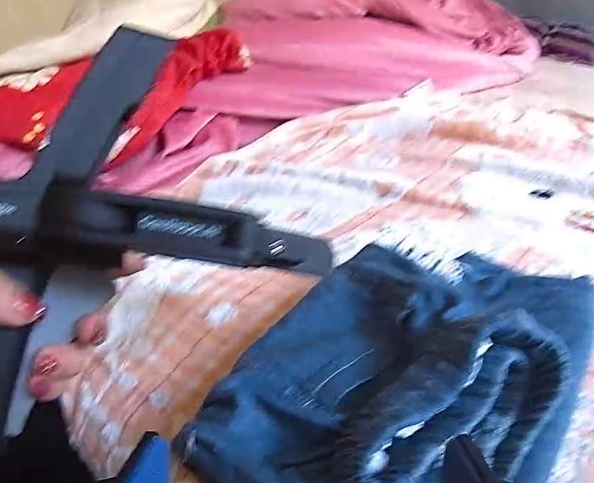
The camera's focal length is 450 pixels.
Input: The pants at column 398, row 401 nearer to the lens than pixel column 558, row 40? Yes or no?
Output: yes
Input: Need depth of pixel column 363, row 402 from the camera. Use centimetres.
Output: 18.9 centimetres
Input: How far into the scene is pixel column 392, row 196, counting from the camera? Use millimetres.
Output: 460 millimetres
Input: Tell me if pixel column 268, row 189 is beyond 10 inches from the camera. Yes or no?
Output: yes
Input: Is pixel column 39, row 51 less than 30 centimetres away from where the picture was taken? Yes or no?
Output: no
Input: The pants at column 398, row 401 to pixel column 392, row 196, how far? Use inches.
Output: 12.4 inches
